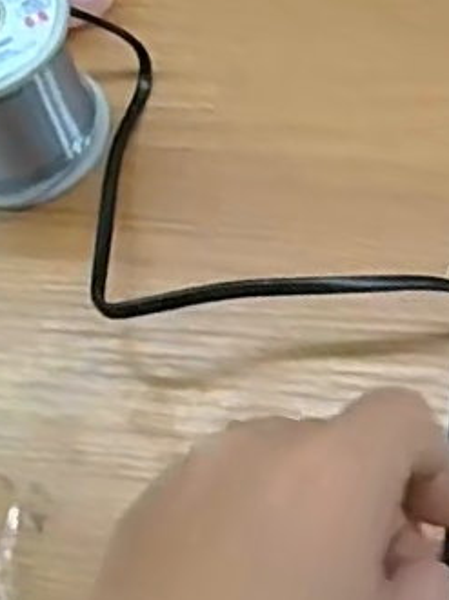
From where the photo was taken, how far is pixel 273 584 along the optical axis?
0.20 metres

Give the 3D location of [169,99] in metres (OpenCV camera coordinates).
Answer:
(-0.020, -0.074, 0.379)

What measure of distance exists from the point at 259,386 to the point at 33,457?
0.07 metres

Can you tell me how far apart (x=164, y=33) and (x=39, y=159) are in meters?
0.07

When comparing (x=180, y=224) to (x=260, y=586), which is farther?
(x=180, y=224)

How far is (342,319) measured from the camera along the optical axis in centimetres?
33.2

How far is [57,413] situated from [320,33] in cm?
17.1

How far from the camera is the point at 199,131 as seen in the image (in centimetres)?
37.3

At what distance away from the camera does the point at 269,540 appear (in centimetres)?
20.9

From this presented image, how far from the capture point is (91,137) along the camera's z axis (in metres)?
0.37

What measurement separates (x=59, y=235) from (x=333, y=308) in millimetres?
100

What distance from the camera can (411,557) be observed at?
10.58 inches

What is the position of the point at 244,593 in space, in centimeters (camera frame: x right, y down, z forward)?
(0.4, 5.4, 20.3)

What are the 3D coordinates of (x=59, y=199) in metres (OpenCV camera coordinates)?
(-0.058, -0.036, 0.371)

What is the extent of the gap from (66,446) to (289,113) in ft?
0.46

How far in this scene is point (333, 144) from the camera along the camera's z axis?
36.8cm

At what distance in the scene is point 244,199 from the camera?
14.29 inches

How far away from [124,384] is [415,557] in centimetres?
10.8

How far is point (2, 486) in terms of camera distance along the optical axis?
0.33 meters
